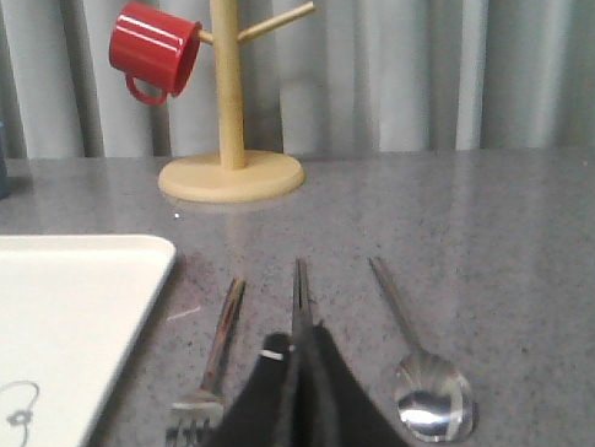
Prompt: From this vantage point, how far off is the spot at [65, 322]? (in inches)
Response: It's roughly 14.2 in from the lens.

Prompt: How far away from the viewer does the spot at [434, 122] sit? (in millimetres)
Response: Somewhere near 717 mm.

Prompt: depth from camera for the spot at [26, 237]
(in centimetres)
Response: Roughly 45.2 cm from the viewpoint.

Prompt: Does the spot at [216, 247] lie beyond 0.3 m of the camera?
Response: Yes.

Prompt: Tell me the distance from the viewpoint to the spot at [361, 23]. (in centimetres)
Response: Looks like 67.4 cm.

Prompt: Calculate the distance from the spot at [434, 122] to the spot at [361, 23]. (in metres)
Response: The distance is about 0.144 m.

